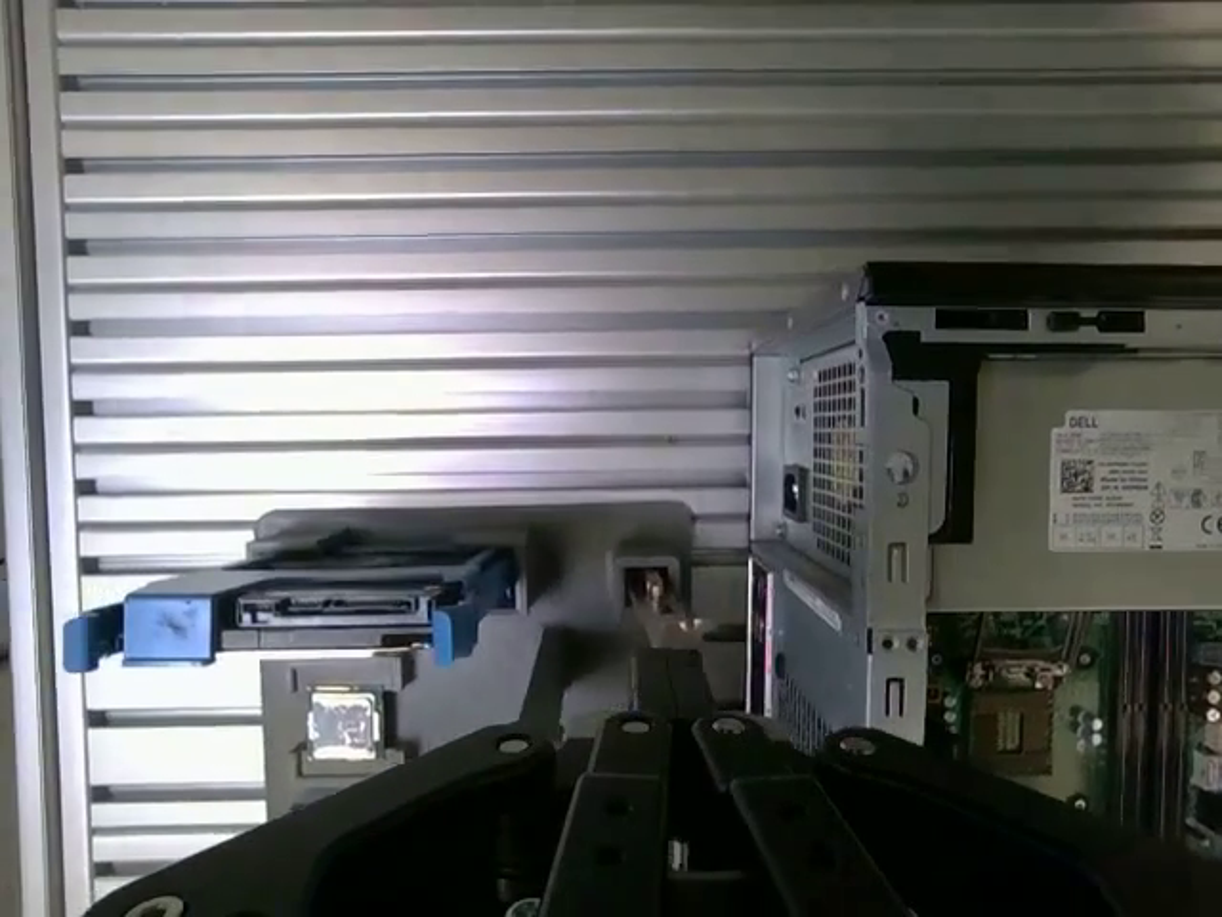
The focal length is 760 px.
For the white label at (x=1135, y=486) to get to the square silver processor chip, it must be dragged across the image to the left.
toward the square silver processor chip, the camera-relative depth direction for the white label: farther
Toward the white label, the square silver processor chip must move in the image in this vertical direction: up.
